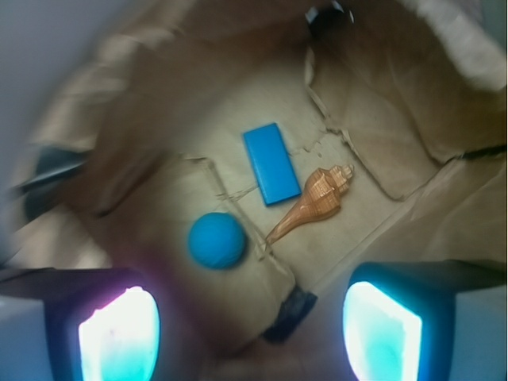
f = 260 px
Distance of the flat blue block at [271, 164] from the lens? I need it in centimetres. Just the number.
20.6
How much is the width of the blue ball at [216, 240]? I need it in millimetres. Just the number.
45
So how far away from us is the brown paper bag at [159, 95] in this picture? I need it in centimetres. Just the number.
19.4
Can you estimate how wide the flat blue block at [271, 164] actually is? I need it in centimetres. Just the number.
3.0
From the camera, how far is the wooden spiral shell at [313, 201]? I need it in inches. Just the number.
7.6
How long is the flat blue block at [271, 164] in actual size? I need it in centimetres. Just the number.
6.2
